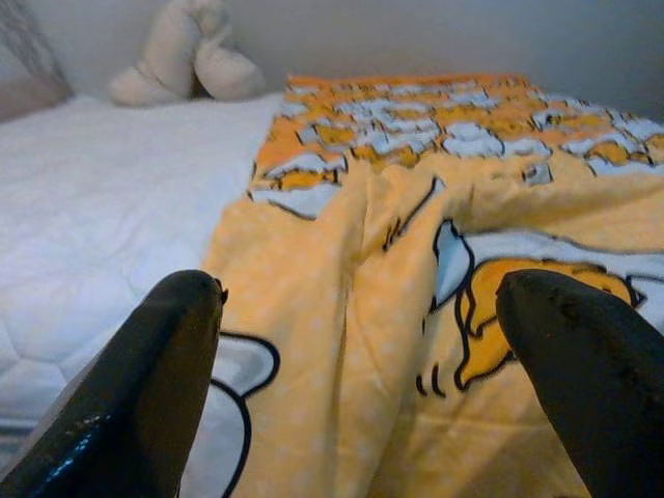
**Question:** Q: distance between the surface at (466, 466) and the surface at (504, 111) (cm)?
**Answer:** 84.5 cm

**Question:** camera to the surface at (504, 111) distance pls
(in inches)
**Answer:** 38.2 in

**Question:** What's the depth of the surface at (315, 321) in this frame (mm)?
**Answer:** 362 mm

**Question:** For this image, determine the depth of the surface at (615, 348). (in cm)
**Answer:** 6.6 cm

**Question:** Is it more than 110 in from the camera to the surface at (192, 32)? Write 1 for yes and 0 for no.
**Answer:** 0

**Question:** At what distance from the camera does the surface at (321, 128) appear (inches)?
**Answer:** 33.9 in

